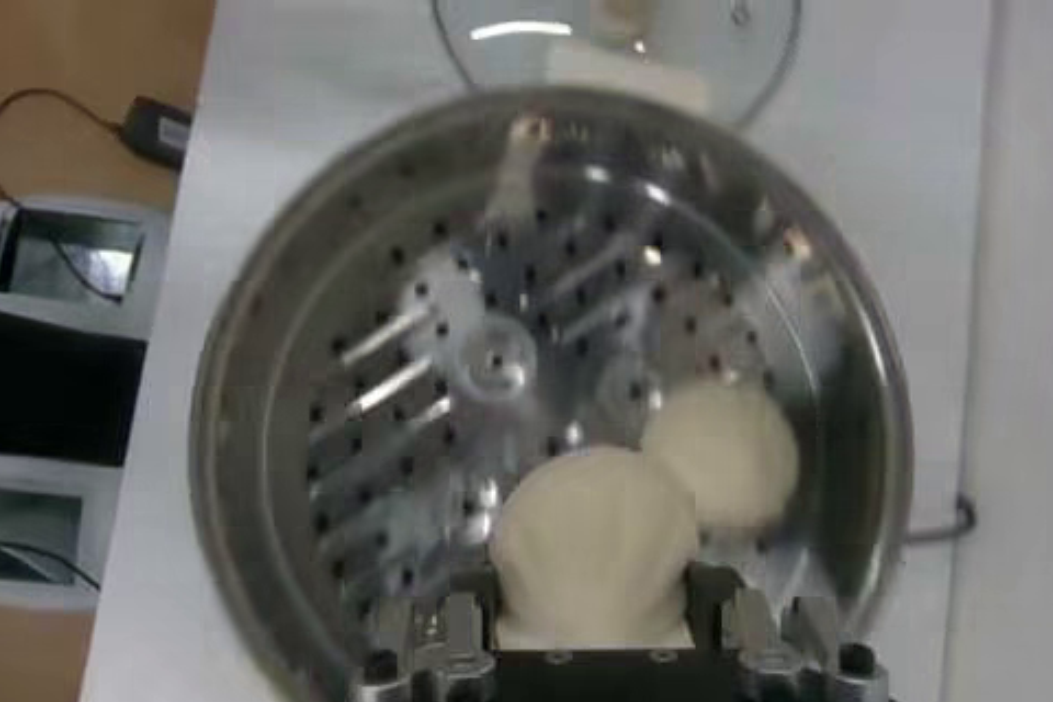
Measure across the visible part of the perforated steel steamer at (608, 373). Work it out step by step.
Actual size ≈ 28.9 cm
Opposite edges: (193, 454), (882, 320)
Apparent size = √((882 - 193)² + (454 - 320)²) = 702 px
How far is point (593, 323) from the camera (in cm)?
37.3
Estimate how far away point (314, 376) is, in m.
0.357
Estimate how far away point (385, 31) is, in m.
0.536
